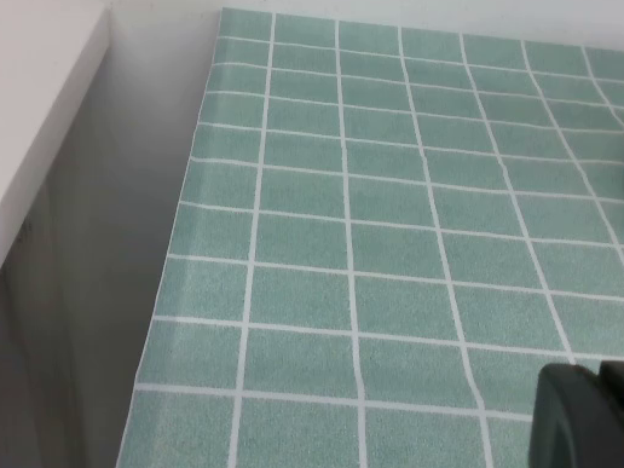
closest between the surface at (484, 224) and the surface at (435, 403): surface at (435, 403)
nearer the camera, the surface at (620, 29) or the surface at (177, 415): surface at (177, 415)
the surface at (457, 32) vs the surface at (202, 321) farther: surface at (457, 32)
